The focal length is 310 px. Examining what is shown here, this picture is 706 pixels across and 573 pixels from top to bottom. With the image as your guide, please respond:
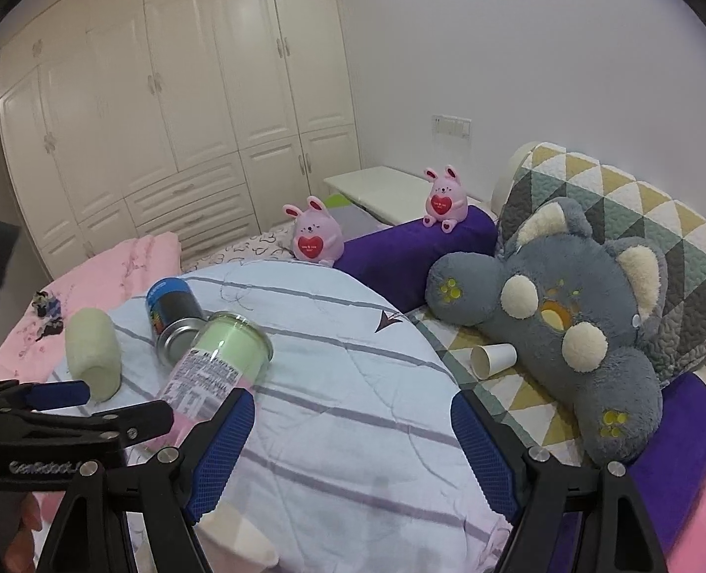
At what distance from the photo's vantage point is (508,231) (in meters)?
0.725

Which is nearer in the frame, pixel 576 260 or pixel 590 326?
pixel 590 326

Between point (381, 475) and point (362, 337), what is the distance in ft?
0.432

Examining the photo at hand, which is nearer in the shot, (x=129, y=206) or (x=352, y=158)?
(x=129, y=206)

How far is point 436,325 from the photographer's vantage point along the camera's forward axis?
0.723 meters

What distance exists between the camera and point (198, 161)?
155.6cm

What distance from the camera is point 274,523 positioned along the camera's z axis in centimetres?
14.5

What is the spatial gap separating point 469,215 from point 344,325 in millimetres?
613

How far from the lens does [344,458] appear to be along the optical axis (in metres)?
0.182

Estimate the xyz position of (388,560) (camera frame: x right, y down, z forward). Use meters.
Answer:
(0.021, 0.154, 0.120)

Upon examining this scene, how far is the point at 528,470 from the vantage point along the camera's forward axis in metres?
0.062

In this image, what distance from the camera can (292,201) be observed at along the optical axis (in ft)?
6.380

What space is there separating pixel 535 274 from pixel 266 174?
5.540 ft

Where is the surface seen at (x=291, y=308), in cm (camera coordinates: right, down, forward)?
(-6.6, 2.3, 32.7)

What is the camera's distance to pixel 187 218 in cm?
168.2

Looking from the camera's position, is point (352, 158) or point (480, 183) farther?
point (352, 158)

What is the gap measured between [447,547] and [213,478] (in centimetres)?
15.0
